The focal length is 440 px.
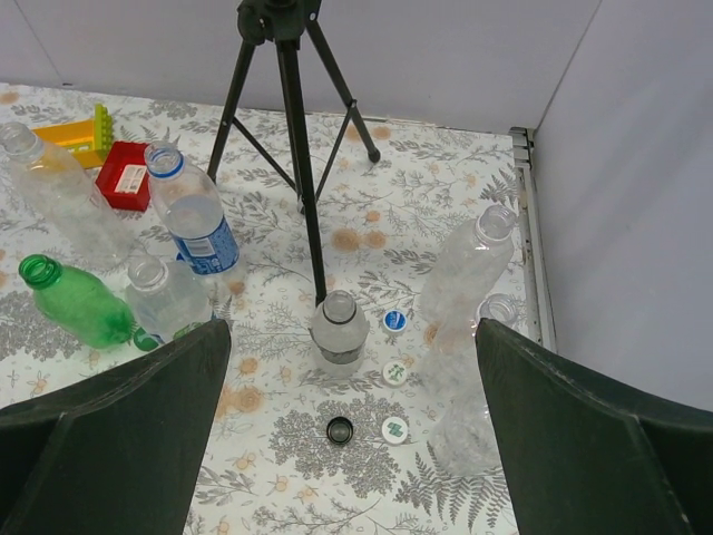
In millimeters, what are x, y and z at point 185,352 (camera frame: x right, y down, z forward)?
(-44, 20, 111)

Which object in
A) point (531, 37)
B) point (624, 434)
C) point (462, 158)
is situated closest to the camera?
point (624, 434)

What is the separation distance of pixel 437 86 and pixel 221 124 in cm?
34.4

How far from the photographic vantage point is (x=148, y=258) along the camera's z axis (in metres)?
0.362

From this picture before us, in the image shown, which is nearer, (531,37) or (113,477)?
(113,477)

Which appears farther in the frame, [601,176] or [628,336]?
[601,176]

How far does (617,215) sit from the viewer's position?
18.49 inches

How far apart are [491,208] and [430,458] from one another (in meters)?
0.275

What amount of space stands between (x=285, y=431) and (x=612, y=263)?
0.402 m

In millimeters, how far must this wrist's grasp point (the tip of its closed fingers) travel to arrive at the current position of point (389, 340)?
395

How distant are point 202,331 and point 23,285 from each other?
0.572 meters

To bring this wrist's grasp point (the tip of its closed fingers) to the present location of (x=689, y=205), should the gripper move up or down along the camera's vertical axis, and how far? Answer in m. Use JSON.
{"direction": "up", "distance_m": 0.076}

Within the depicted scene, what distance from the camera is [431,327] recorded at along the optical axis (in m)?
0.547

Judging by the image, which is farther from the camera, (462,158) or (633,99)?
(462,158)

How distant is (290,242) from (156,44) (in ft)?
1.211

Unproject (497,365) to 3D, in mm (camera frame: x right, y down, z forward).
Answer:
(40, 27, 126)

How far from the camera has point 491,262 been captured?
1.329ft

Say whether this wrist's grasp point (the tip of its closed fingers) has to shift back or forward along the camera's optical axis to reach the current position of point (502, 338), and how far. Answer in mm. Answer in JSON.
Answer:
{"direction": "back", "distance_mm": 26}

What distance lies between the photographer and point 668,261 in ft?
1.275

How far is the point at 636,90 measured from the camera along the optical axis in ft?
1.495

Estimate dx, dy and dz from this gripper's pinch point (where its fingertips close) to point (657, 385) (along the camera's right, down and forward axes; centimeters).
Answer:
(27.1, 8.2, 23.8)

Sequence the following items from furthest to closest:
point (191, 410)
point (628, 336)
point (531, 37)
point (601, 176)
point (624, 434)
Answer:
point (531, 37) → point (601, 176) → point (628, 336) → point (191, 410) → point (624, 434)

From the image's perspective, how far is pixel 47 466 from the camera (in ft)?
0.202

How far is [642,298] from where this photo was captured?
1.377ft

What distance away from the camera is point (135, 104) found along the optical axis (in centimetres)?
71.1

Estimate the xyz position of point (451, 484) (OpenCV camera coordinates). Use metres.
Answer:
(0.101, 0.225, 0.463)

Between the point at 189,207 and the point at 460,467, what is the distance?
367mm
